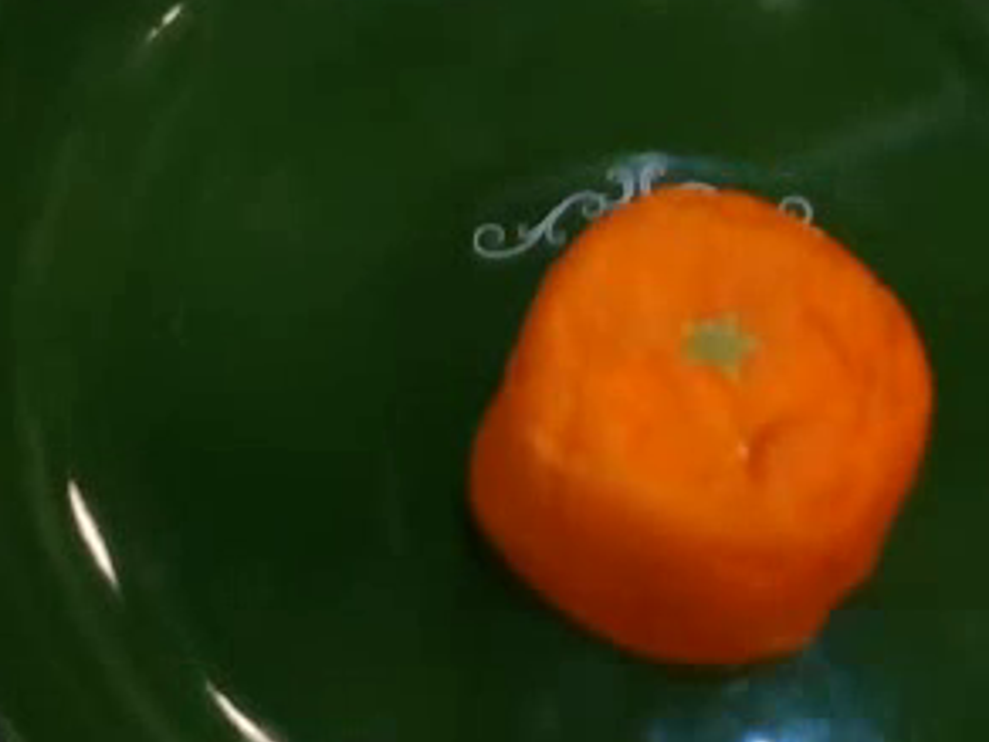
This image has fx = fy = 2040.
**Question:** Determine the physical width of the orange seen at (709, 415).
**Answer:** The real width of the orange seen at (709, 415) is roughly 2 inches.

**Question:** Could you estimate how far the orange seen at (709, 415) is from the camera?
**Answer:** The photo places the orange seen at (709, 415) at a depth of 11 inches.

